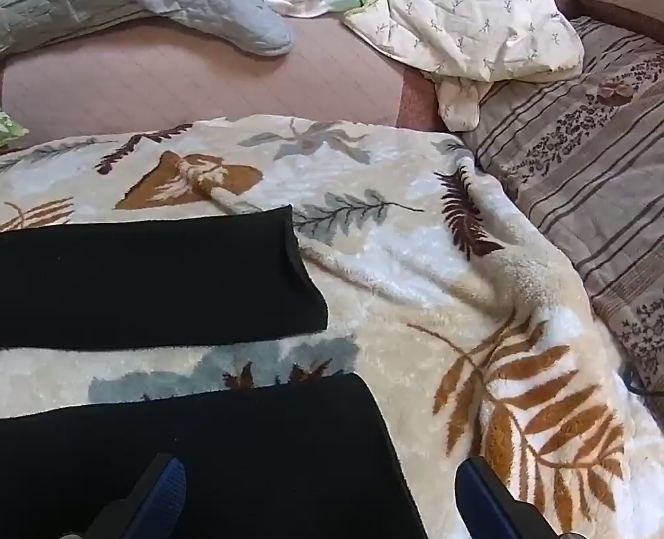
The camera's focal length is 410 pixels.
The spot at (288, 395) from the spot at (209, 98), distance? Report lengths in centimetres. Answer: 50.9 cm
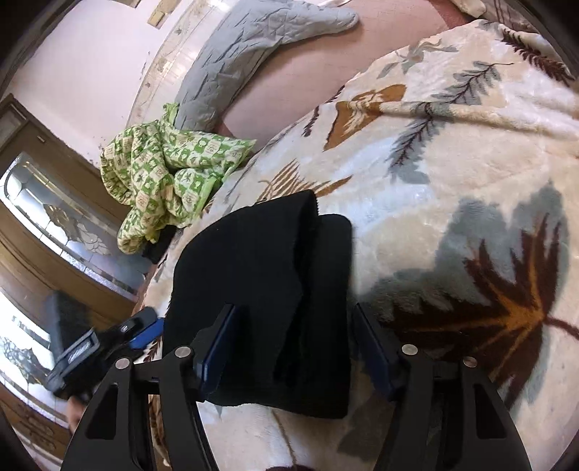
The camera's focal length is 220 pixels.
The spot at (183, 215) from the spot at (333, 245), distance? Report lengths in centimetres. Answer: 60.5 cm
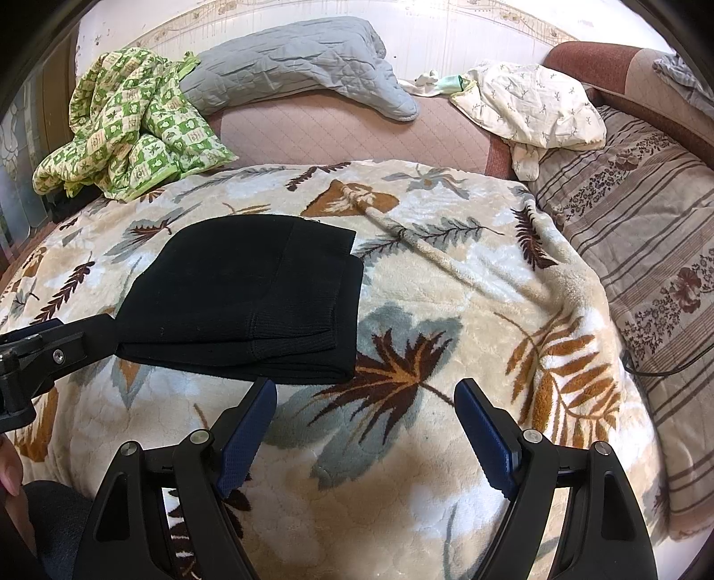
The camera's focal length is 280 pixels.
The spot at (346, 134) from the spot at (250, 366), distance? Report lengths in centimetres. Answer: 53.4 cm
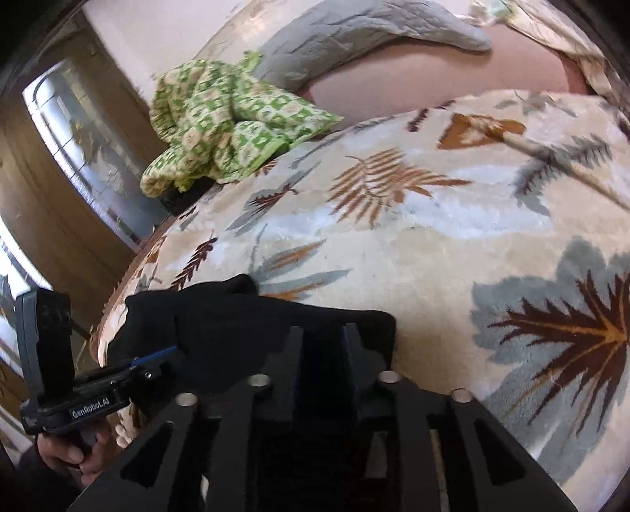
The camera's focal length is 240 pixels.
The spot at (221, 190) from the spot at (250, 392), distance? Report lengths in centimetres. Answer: 61.3 cm
